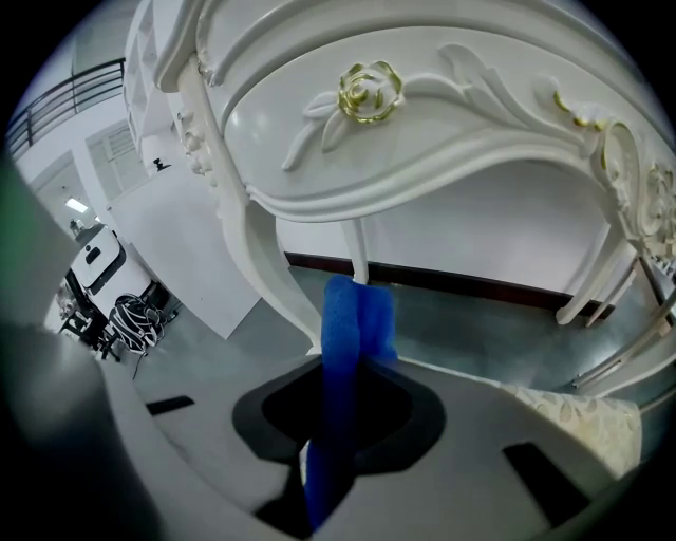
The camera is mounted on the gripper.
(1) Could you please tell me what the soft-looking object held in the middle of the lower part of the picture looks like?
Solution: It looks like a blue cloth or a similar piece of soft blue material.
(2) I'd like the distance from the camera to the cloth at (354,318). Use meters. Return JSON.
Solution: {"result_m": 0.104}
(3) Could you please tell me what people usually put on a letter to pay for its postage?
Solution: A postage stamp
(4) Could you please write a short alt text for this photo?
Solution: A wrist or gripper camera view of an ornate white piece of furniture with carved gold-trimmed details in an indoor room.
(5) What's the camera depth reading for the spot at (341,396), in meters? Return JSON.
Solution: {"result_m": 0.085}
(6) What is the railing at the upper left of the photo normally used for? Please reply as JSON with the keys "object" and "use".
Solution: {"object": "railing", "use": "keeping people from falling off a raised edge"}
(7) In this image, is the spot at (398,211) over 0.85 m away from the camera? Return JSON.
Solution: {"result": false}
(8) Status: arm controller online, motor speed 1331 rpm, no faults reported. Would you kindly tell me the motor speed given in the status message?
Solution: 1331 rpm
